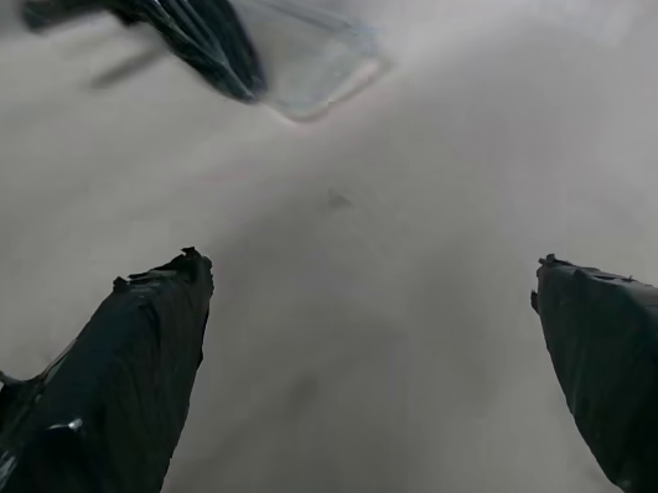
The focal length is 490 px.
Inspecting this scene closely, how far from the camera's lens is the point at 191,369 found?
0.284 feet

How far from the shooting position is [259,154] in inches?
7.65

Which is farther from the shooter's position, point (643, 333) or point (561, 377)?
point (561, 377)

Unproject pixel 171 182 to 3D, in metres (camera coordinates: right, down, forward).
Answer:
(-0.060, -0.025, 0.186)

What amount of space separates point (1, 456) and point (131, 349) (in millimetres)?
18

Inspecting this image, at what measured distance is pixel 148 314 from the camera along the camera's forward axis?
72 millimetres

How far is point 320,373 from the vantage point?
4.99 inches

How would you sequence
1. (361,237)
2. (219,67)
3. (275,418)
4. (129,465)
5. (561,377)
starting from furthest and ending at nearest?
(219,67)
(361,237)
(275,418)
(561,377)
(129,465)

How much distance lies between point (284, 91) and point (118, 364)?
0.177m

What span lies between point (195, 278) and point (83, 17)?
0.234m

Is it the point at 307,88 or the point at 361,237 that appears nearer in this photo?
the point at 361,237

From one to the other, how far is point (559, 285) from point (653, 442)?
0.033m

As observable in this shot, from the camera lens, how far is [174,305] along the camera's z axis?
8.1 cm

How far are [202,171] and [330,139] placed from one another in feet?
0.172

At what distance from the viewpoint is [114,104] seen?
217 millimetres

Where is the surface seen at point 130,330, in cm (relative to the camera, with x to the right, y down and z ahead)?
(-2.8, 1.2, 6.7)

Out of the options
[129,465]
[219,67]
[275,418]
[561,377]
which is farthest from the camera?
[219,67]

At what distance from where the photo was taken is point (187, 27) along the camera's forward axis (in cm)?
20.8

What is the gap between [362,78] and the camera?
21.9cm

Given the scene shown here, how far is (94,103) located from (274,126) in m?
0.086

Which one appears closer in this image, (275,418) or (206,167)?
(275,418)

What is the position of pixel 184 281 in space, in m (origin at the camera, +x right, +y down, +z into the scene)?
(-0.026, 0.006, 0.089)

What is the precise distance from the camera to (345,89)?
0.707 feet
